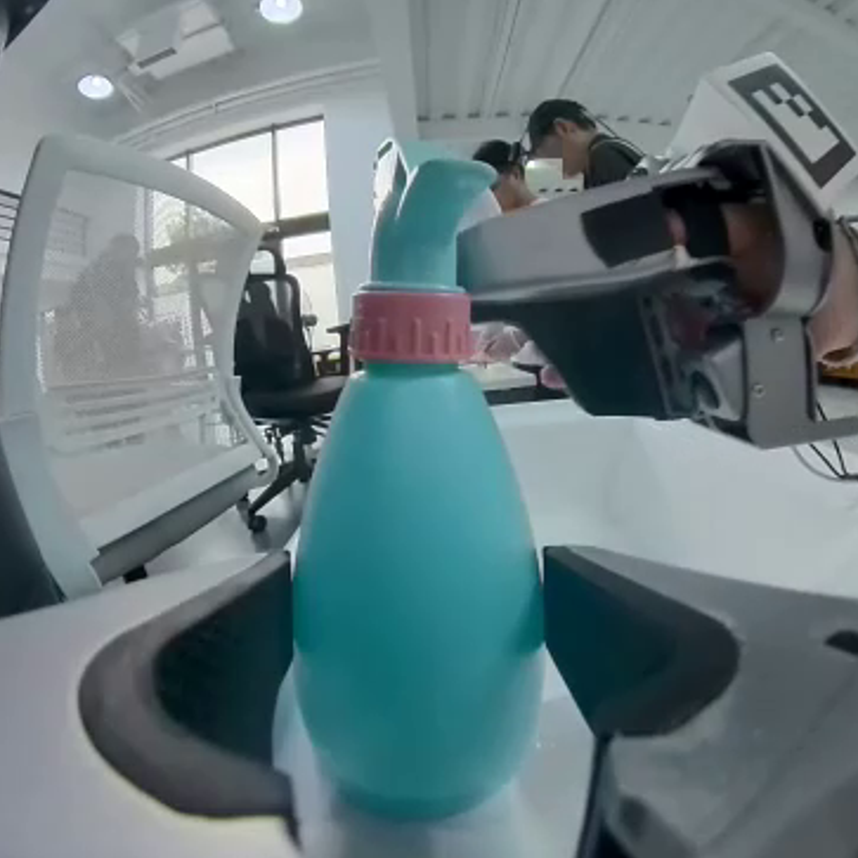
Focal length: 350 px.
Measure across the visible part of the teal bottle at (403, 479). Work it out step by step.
Actual size ≈ 5.6 cm
Edge pixels: (313, 479), (514, 479)
Size in pixels = 514 − 313 = 201 px
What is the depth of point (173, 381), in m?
0.529
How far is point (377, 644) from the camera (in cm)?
8.0
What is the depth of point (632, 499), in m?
0.421
